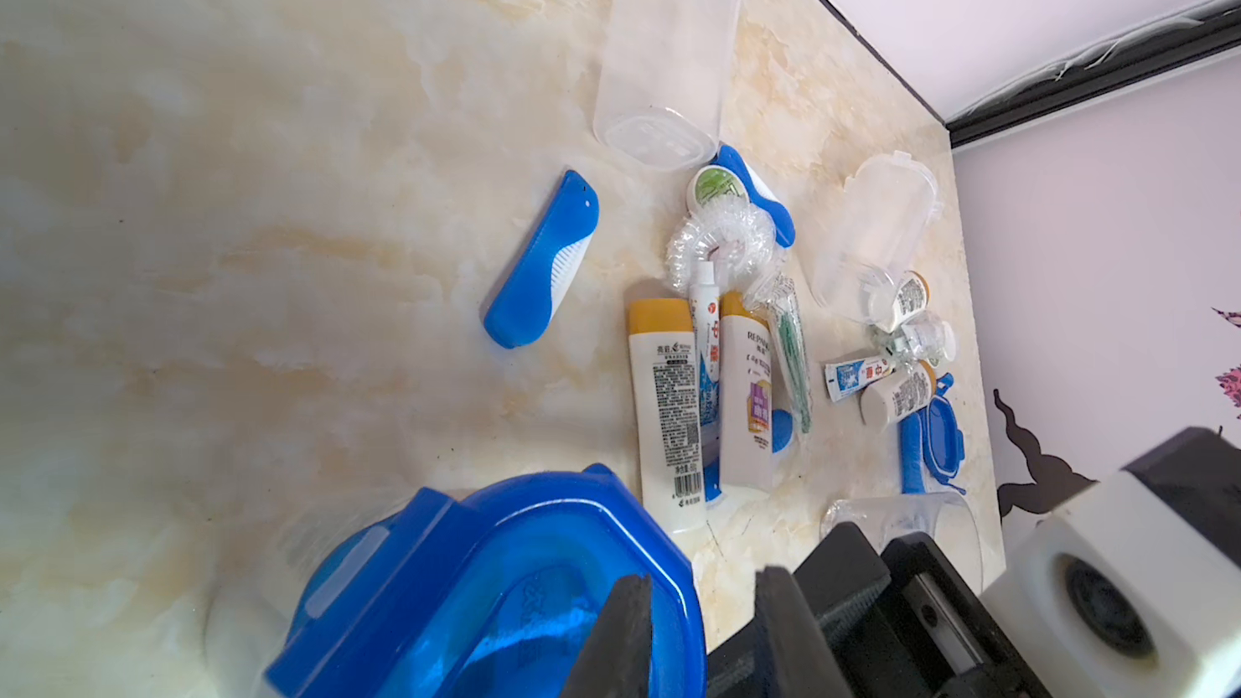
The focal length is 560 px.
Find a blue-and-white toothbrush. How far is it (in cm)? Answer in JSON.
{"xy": [540, 261], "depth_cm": 28.1}
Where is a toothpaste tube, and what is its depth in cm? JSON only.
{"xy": [857, 376], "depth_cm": 48.6}
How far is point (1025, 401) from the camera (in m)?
0.778
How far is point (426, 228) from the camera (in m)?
0.250
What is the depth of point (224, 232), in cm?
19.8
